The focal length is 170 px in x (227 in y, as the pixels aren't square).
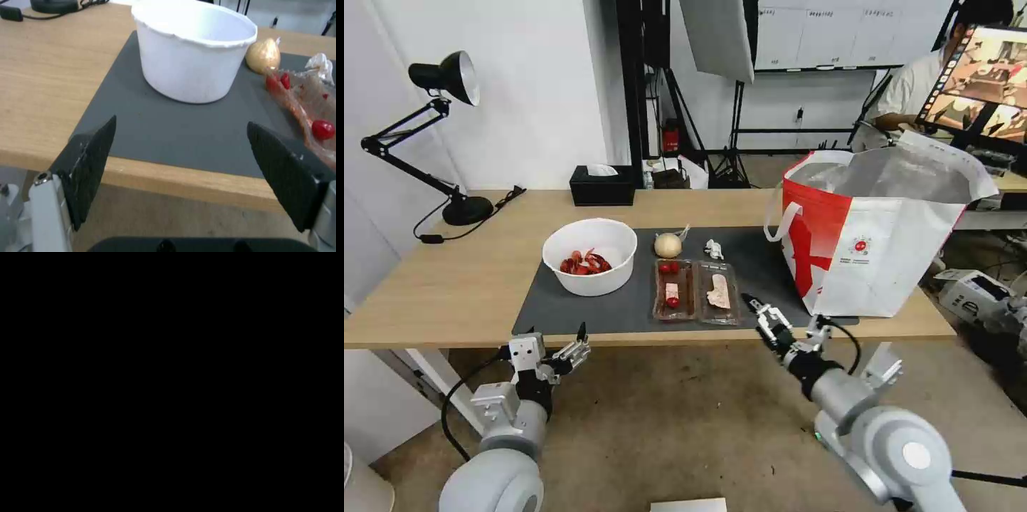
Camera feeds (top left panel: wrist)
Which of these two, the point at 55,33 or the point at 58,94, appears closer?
the point at 58,94

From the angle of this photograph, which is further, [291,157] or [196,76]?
[196,76]

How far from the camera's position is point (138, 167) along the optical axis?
0.212m

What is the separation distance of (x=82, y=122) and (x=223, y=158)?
0.675 ft

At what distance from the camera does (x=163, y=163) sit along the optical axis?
0.716ft

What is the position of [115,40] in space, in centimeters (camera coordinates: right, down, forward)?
(-14.0, -17.4, 45.8)

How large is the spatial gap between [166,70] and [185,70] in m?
0.031

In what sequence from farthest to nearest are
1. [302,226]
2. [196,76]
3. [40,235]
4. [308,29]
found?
[308,29] → [196,76] → [302,226] → [40,235]

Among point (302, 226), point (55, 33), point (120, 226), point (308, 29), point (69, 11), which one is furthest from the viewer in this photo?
point (308, 29)

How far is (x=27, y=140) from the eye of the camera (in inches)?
8.78

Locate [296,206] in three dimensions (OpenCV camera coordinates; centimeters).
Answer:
(6.3, 2.9, 8.3)

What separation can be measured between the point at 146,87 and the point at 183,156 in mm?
141

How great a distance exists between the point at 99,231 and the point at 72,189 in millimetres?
941

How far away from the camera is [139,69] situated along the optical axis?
0.364m

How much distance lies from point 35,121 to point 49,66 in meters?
0.139

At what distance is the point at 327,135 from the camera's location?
24.4 cm

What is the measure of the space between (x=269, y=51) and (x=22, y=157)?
0.481 m

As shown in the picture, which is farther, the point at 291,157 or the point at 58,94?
the point at 58,94

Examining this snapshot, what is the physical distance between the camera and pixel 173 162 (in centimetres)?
22.2

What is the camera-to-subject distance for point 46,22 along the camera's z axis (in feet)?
1.623

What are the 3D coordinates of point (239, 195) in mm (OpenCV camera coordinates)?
(86, 61, 204)

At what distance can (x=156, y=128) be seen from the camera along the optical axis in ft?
0.845

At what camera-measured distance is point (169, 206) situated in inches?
38.72
